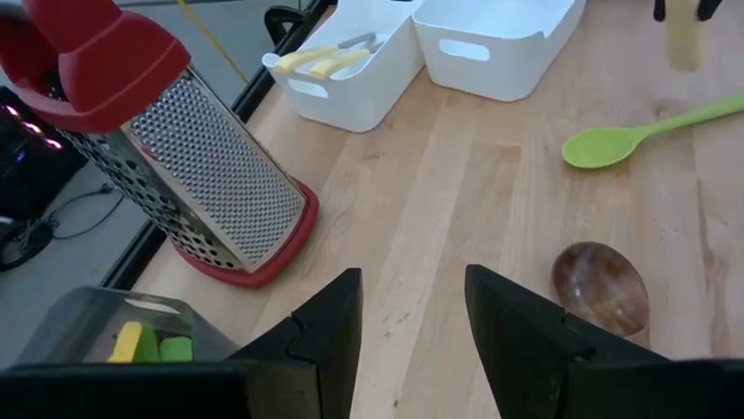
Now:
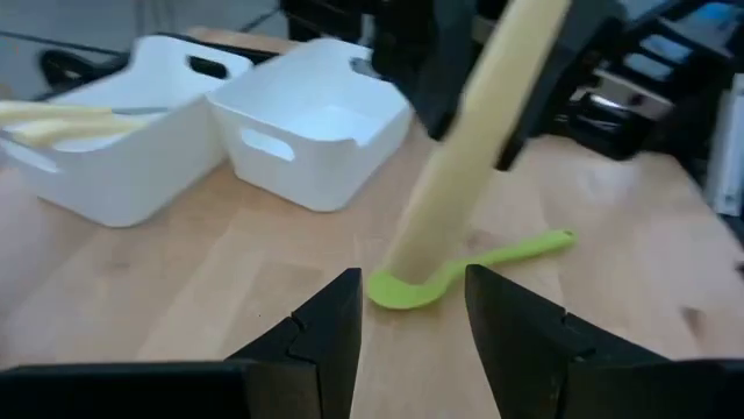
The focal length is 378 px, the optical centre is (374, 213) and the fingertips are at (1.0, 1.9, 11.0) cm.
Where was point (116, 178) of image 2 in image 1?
[363, 95]
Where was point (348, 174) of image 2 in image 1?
[534, 63]
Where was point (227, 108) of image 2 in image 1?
[431, 26]
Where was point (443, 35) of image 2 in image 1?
out of view
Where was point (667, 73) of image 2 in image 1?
out of view
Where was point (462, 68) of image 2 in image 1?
out of view
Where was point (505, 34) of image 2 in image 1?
out of view
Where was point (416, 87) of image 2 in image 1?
out of view
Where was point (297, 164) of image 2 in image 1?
[490, 63]
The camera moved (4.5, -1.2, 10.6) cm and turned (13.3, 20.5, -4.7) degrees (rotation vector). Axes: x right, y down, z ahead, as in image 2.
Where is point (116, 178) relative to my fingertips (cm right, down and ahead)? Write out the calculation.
Same point in image 1: (363, 95)
Lens distortion: small
Corrected for the turn = (363, 95) rotated by (-13.3, -20.5, 4.7) degrees = (230, 176)
Shift in x = 230 - 116 = 114 px
Pixels from centre = 230 - 374 = -144 px
Depth = (focal length · move right - pixels from centre · move ahead) / shift = (378 · 4.5 - (-144) · 10.6) / 114 = (1701 - (-1526.4)) / 114 = 3227.4 / 114 = 28.3 cm
Right of the camera ≈ -19.6 cm
Down from the camera ≈ -2.7 cm
From the fingertips = (right, down, depth) - fingertips = (-19.6, -2.7, 28.3) - (1.0, 1.9, 11.0) = (-20.6, -4.6, 17.3) cm
Between the fingers? no
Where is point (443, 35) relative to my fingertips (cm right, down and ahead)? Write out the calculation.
Same point in image 1: out of view, so can't triangulate
Depth ≈ 10.9 cm
Right of the camera = (x - centre x) · depth / focal length = (443 - 374) · 10.9 / 378 = 2.0 cm
Down from the camera = (y - centre y) · depth / focal length = (35 - 213) · 10.9 / 378 = -5.1 cm
From the fingertips = (right, down, depth) - fingertips = (2.0, -5.1, 10.9) - (1.0, 1.9, 11.0) = (1.0, -7.0, -0.1) cm
Between the fingers? no
